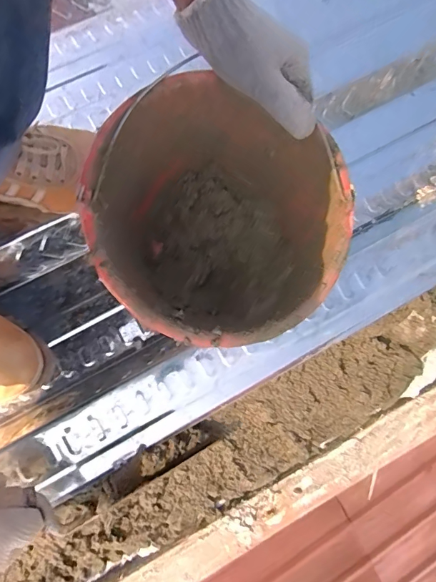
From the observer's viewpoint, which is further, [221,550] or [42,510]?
[221,550]

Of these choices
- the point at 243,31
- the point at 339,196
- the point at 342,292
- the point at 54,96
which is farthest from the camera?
the point at 54,96

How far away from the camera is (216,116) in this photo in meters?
0.431

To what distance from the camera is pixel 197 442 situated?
43.8 centimetres

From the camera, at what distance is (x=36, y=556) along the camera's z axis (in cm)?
43.4

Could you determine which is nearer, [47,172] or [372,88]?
[47,172]

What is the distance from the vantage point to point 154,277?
17.43 inches

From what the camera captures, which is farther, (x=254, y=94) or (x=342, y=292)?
(x=342, y=292)

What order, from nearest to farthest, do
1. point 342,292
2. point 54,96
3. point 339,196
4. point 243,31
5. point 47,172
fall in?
1. point 243,31
2. point 339,196
3. point 47,172
4. point 342,292
5. point 54,96

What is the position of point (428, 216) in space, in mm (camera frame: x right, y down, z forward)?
(259, -91, 496)

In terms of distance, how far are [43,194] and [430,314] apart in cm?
48.7

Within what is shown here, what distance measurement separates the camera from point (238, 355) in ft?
1.469

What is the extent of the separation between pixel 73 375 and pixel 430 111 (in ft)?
1.988

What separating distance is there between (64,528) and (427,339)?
1.492 feet

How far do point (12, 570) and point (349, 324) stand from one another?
0.457 m

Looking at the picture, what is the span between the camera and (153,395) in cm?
43.5

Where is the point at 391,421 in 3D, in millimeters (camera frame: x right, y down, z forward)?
(214, 161, 498)

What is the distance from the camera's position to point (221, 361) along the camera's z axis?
446 millimetres

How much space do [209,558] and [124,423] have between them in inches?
7.34

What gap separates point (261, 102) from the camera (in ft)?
1.193

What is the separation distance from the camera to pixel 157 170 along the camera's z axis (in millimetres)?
452

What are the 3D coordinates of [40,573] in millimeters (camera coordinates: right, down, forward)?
(-190, 302, 430)

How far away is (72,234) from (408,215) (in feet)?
1.411
